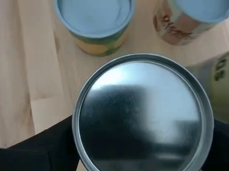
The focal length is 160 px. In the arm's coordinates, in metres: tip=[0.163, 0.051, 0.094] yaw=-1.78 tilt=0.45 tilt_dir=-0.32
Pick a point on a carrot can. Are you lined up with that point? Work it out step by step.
Carrot can: at (143, 114)
Going straight down, the gripper lands at: (137, 114)
Offset right in the image ≈ -0.002 m
Offset up in the image ≈ 0.004 m
Image right, in the arm's axes = (cos(yaw), sin(yaw)) = (cos(-1.78), sin(-1.78)) = (-0.208, -0.978)
Image up, in the arm's axes = (-sin(yaw), cos(yaw)) = (0.978, -0.208)
Move = offset right × image right + offset up × image up = -0.002 × (-0.208, -0.978) + 0.004 × (0.978, -0.208) = (0.004, 0.001) m
New position = tip + move = (0.163, 0.051) + (0.004, 0.001) = (0.167, 0.052) m
Distance to move = √(0.004² + 0.001²) = 0.004 m
Lined up (within 0.02 m)? 0.004 < 0.02, so yes
